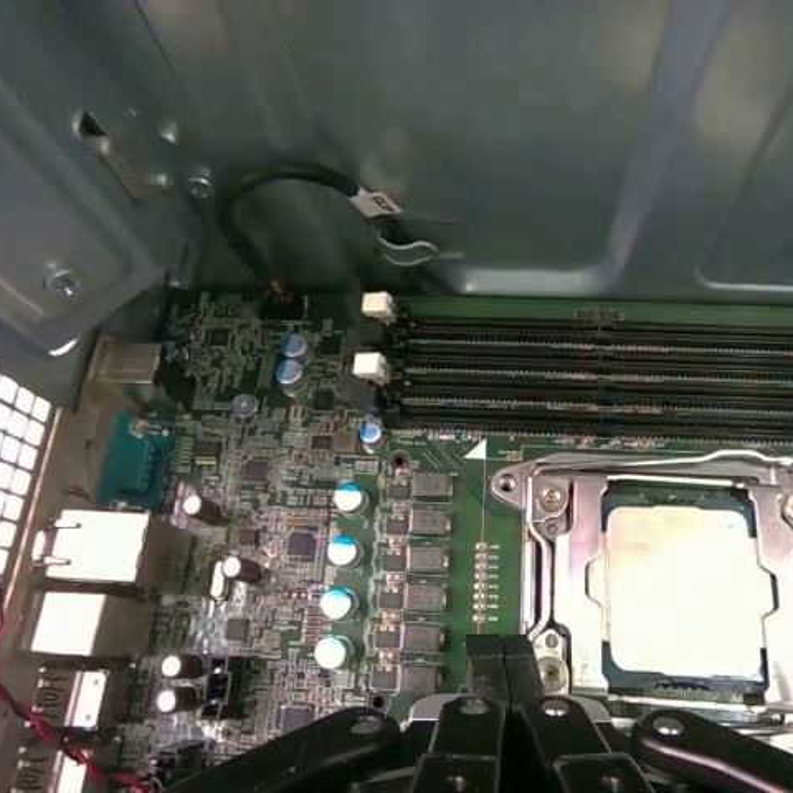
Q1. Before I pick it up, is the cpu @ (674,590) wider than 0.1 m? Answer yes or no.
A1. no

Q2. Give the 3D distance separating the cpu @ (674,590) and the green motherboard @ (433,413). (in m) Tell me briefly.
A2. Straight-line distance, the cpu @ (674,590) to the green motherboard @ (433,413): 0.084 m.

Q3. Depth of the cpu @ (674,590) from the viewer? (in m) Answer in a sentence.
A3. Looking through the camera, the cpu @ (674,590) is about 0.173 m away.

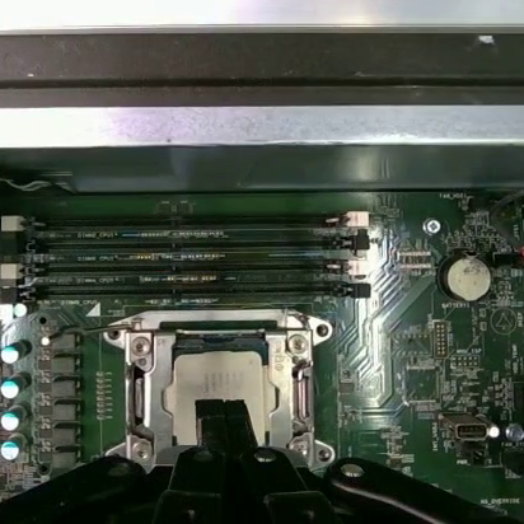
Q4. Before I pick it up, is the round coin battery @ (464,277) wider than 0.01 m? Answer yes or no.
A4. yes

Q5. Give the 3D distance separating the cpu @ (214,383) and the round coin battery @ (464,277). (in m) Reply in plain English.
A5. Straight-line distance, the cpu @ (214,383) to the round coin battery @ (464,277): 0.122 m.

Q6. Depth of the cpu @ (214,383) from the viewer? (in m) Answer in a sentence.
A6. Looking through the camera, the cpu @ (214,383) is about 0.219 m away.

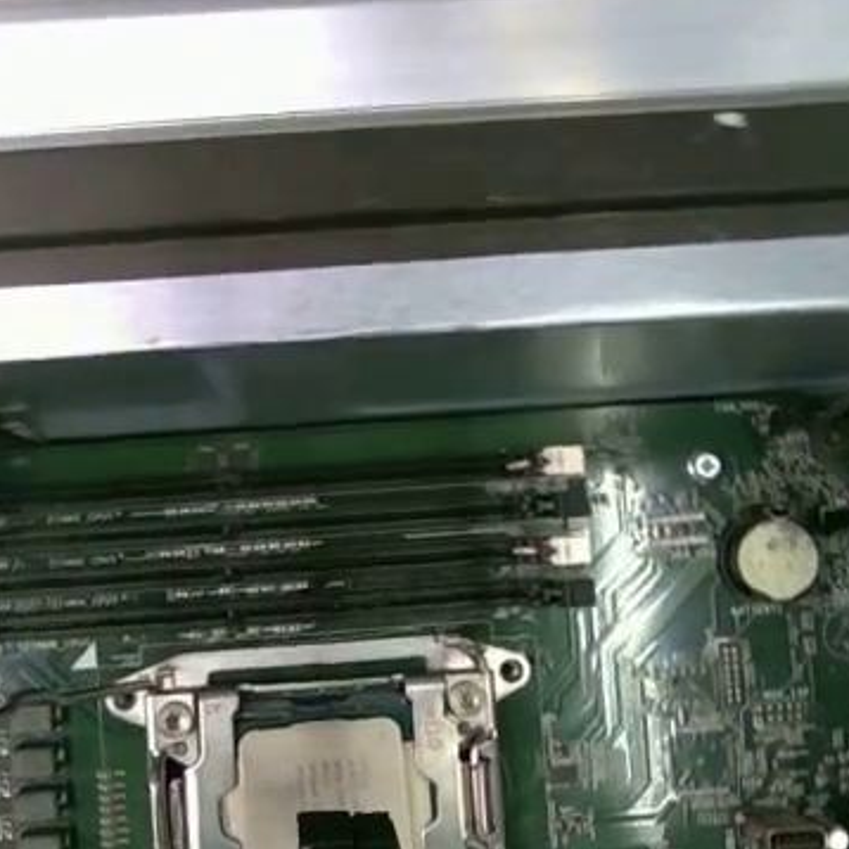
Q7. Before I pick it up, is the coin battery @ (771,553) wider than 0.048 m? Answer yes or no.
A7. no

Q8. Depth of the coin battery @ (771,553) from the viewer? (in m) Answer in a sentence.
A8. Looking through the camera, the coin battery @ (771,553) is about 0.226 m away.

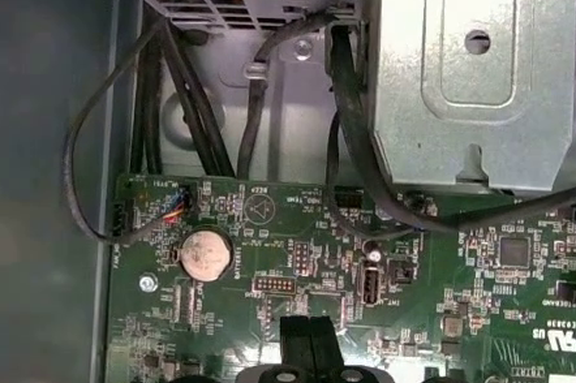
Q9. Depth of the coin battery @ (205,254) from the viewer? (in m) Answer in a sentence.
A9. Looking through the camera, the coin battery @ (205,254) is about 0.205 m away.

